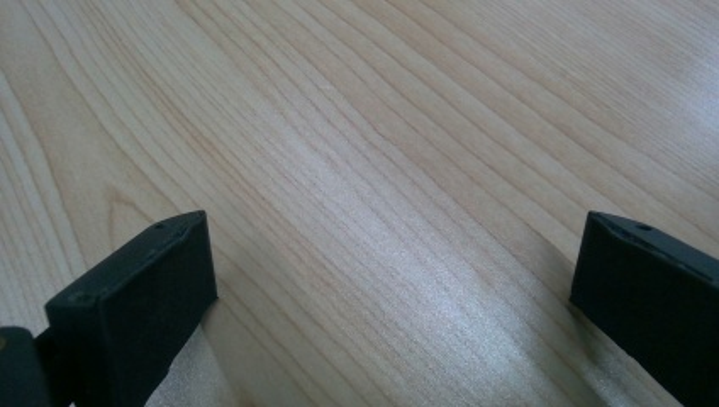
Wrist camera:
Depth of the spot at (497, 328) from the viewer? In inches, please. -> 3.6 inches
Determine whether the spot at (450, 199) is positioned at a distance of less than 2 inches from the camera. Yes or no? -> no
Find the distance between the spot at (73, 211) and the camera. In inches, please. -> 4.2 inches
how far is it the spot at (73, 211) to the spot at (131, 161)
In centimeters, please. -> 2.1 centimeters
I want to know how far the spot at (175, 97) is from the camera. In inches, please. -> 4.9 inches
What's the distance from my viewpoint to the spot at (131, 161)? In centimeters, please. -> 11.4 centimeters
